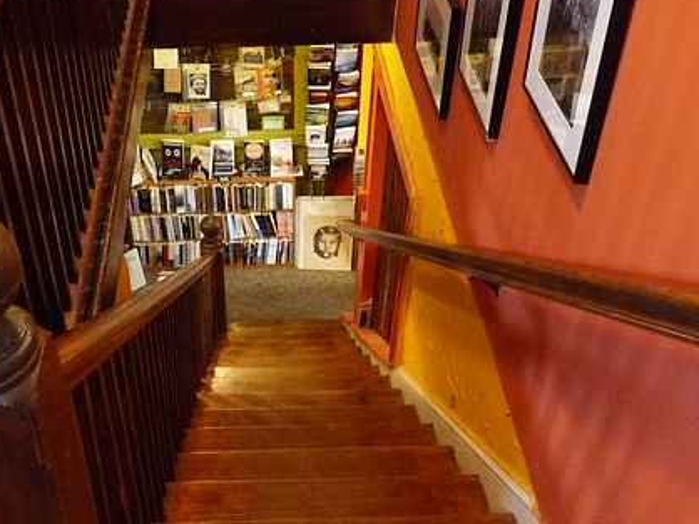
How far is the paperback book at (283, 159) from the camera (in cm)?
644.9
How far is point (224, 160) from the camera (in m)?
6.422
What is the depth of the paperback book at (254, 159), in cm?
648.4
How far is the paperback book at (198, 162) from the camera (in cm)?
644.5
